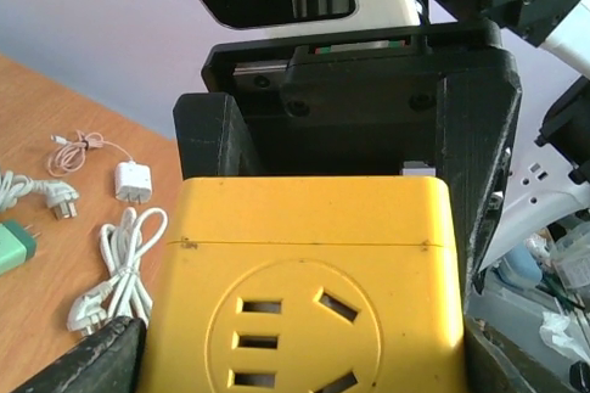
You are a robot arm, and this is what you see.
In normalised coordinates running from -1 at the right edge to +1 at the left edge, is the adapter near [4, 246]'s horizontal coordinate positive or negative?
Positive.
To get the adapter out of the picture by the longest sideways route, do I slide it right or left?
Right.
